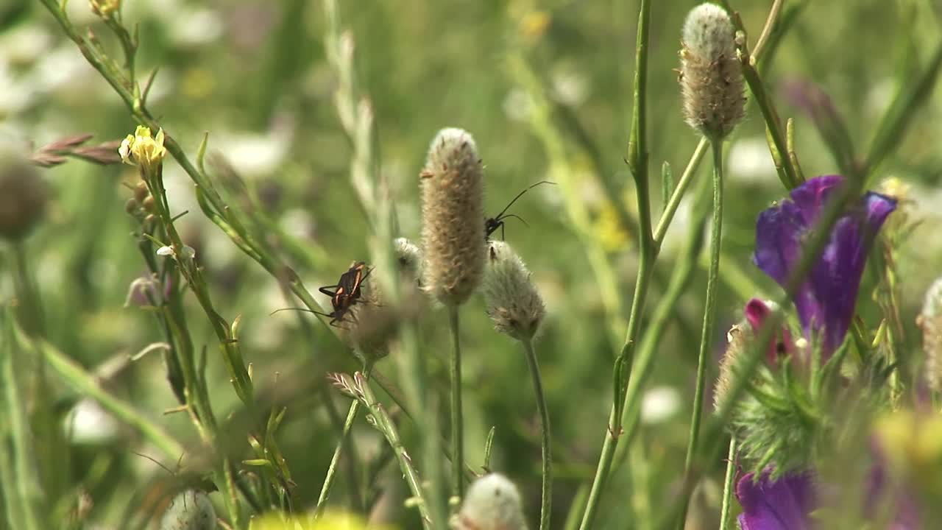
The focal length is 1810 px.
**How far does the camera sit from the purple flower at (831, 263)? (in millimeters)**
Around 227mm

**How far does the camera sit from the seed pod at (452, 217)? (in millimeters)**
Around 218mm

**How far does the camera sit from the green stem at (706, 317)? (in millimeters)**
Around 218mm

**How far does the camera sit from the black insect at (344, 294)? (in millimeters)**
Around 237mm

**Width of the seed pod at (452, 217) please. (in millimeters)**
Around 7mm

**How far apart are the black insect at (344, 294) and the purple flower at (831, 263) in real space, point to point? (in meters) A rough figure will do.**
Around 0.06m

